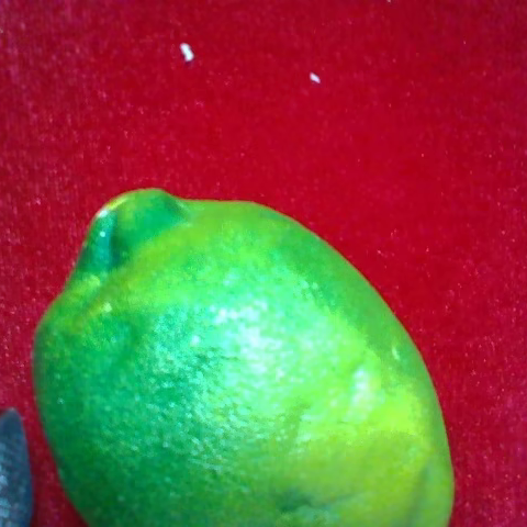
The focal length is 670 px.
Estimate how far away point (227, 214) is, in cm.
10.7
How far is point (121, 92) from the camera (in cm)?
13.7
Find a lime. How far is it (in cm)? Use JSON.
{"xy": [238, 369], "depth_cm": 9.1}
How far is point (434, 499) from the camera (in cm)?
10.8
